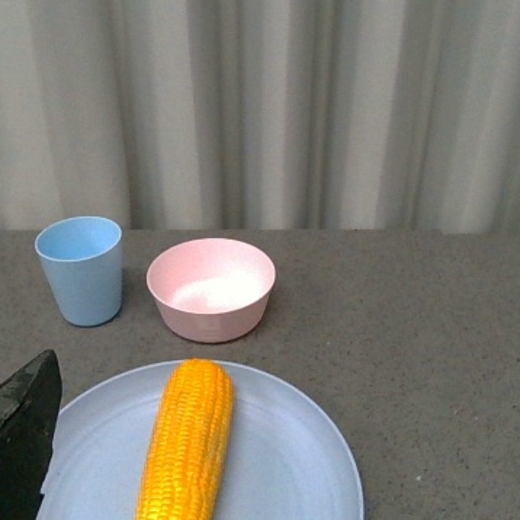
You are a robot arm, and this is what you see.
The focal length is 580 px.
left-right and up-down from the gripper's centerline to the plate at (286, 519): 0.8 inches right, then 10.7 inches down
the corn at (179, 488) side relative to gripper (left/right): Left
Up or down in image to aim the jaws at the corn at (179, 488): Down
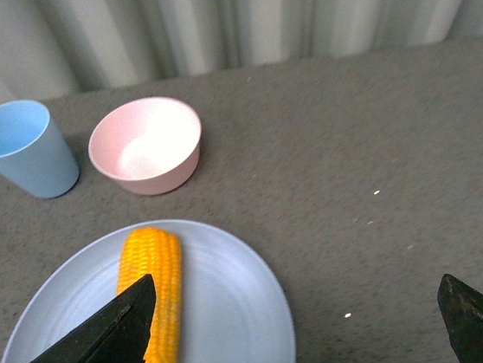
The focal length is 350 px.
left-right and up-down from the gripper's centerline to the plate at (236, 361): 1.1 inches left, then 6.9 inches down
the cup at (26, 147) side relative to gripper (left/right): Left
